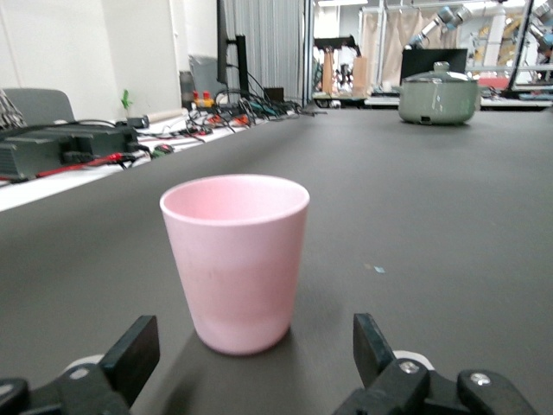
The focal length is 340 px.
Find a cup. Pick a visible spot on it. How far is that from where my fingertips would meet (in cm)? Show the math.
Where the fingertips would meet: at (258, 337), depth ~ 16.4 cm
Cup: at (235, 260), depth ~ 14.7 cm
Ahead = object depth - fingertip depth = 14.7 - 16.4 = -1.7 cm
Right of the fingertips ~ -0.9 cm
Down from the fingertips ~ -4.0 cm
Distance = sqrt(ahead**2 + right**2 + down**2) = sqrt((-1.7)**2 + (-0.9)**2 + (-4.0)**2) = 4.4 cm
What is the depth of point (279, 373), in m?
0.169
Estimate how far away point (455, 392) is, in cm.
9.9
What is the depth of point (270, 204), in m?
0.201
